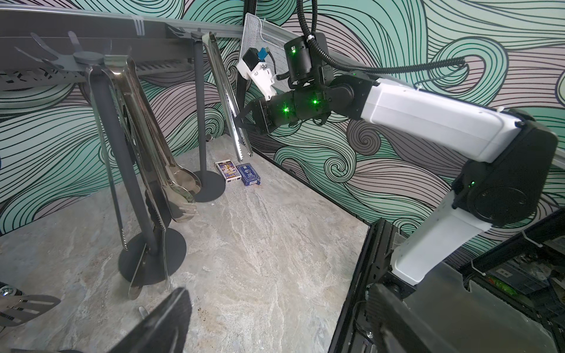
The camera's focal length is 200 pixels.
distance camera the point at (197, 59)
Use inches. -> 16.7
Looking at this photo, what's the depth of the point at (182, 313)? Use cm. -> 8.6
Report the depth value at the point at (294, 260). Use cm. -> 56.3
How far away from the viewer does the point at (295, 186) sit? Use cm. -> 78.0
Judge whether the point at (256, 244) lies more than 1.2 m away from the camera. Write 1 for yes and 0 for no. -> 0
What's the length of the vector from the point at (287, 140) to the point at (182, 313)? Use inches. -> 31.5
